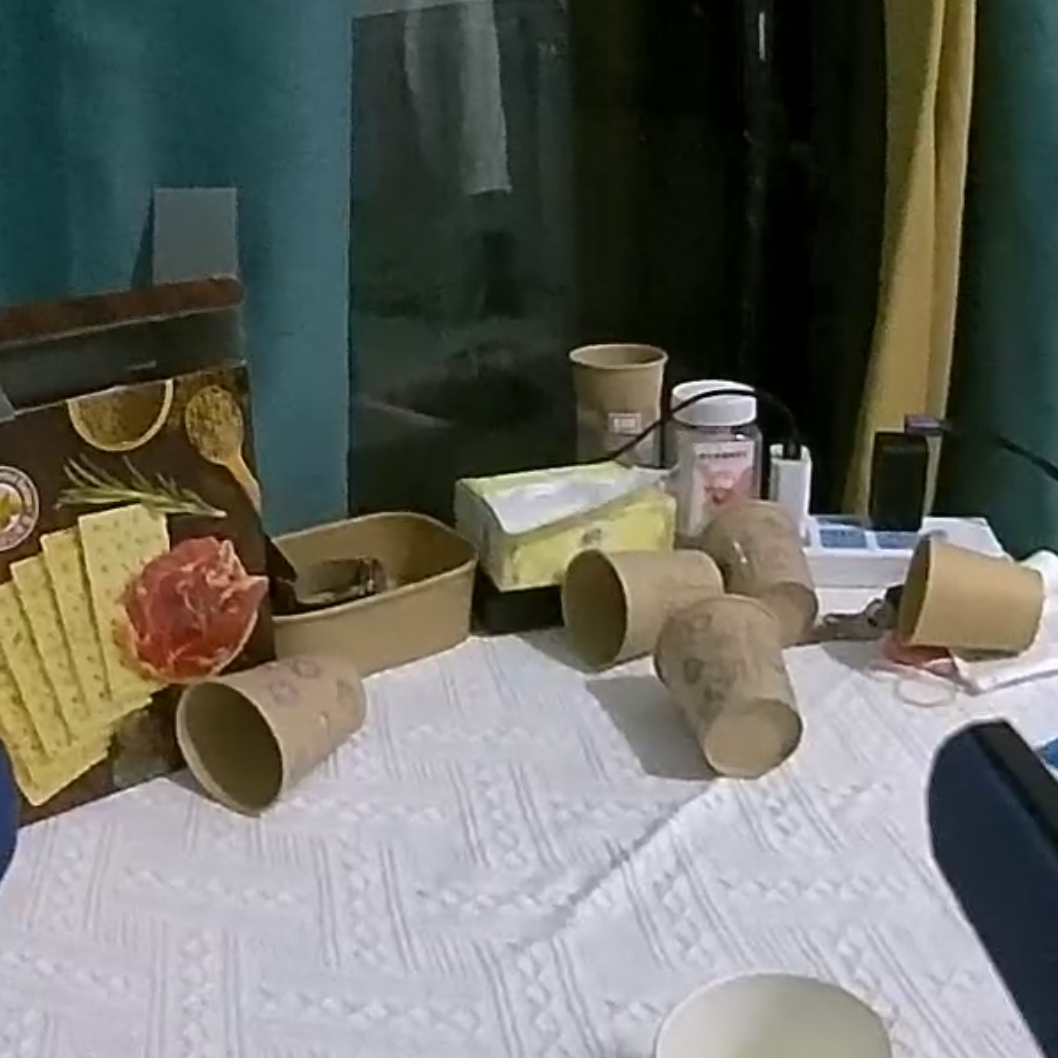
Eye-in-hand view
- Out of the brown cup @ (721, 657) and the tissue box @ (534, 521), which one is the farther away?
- The tissue box.
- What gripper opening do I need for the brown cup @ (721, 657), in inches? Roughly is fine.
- 2 inches.
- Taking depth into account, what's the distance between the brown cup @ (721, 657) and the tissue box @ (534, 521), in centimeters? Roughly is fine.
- 17 centimeters.
